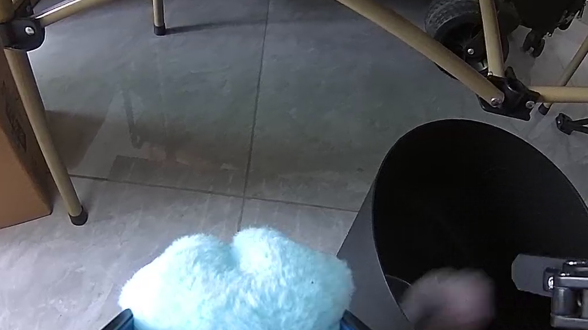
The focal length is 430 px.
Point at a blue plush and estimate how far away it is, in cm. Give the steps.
Location: (240, 305)
Edges: (134, 321), (342, 318)
Apparent size = sqrt((342 - 134)**2 + (321 - 318)**2) = 208 px
Physical size ~ 6.6 cm
Depth = focal length * physical size / apparent size = 430 * 6.6 / 208 = 13.6 cm
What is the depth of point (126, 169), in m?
0.604
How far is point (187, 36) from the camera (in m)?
0.773
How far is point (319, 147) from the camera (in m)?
0.645
